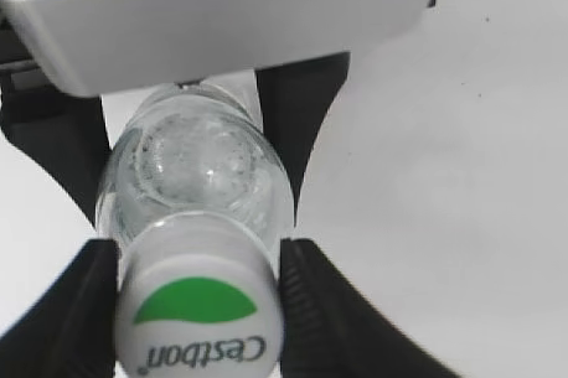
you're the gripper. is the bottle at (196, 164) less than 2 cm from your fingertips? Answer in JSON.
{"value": false}

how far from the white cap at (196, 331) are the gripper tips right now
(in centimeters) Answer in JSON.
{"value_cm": 1.7}

